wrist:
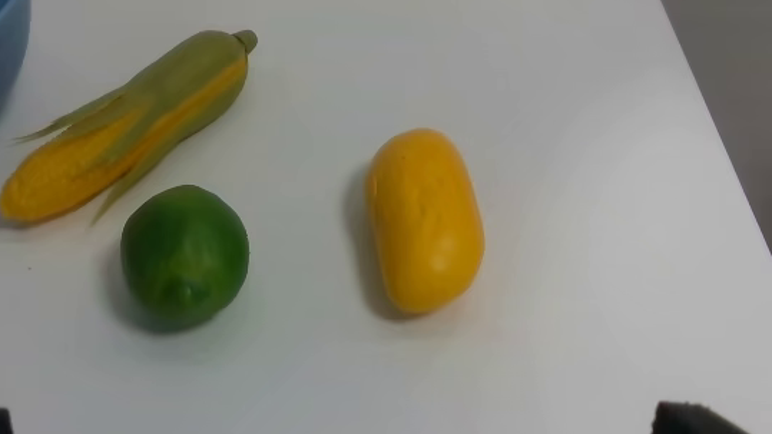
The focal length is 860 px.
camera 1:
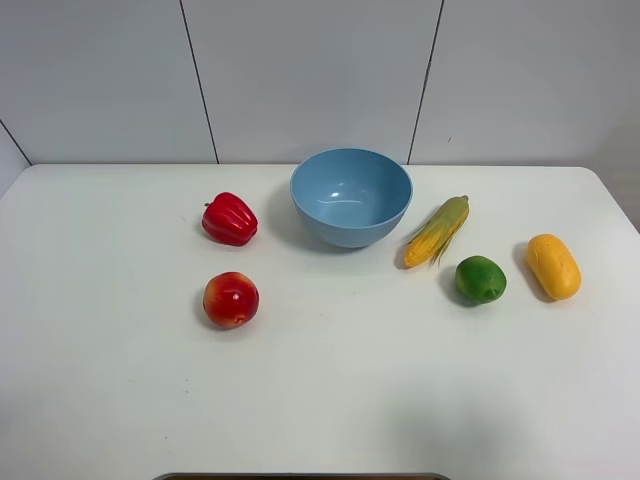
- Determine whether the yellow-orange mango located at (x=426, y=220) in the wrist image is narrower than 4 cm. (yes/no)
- No
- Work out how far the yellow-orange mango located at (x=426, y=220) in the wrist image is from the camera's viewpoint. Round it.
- Somewhere near 44 cm.
